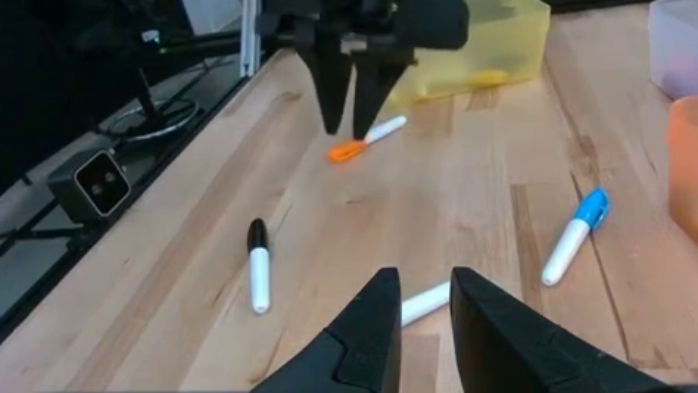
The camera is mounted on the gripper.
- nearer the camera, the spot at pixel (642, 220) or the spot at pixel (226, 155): spot at pixel (642, 220)
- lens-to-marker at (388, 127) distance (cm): 44
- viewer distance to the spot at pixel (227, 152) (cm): 48
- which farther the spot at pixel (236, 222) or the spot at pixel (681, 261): spot at pixel (236, 222)
